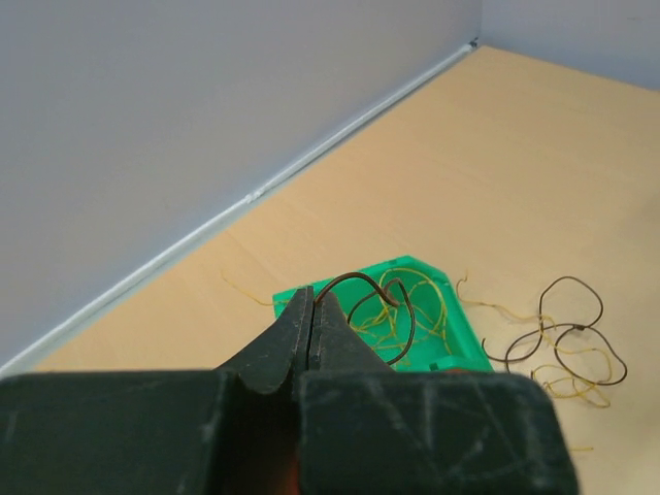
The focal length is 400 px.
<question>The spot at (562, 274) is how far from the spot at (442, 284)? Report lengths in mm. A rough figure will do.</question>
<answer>140</answer>
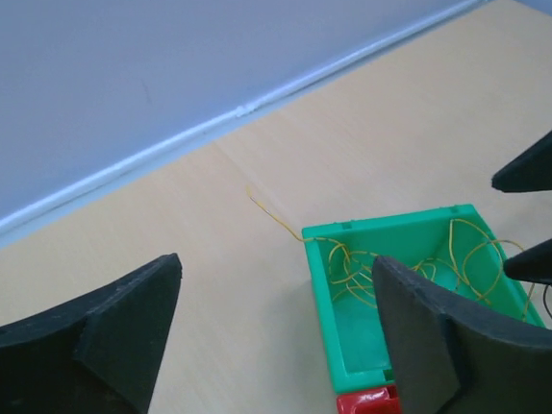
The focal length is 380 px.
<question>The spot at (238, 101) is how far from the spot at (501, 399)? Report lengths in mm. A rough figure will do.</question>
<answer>478</answer>
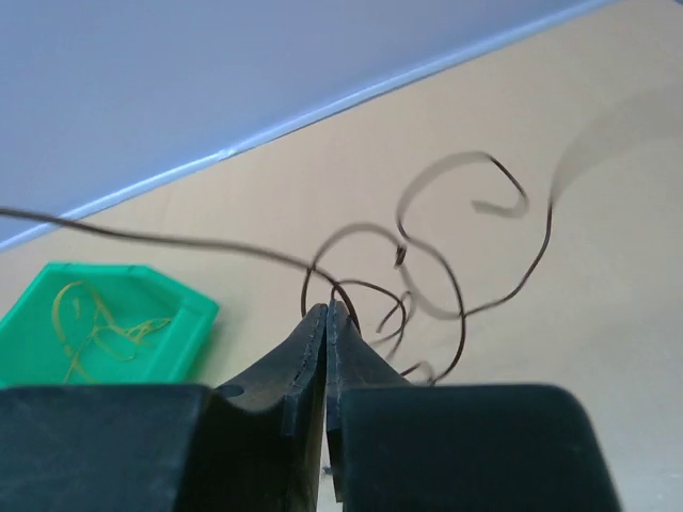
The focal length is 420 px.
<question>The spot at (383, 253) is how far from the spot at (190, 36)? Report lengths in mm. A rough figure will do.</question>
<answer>336</answer>
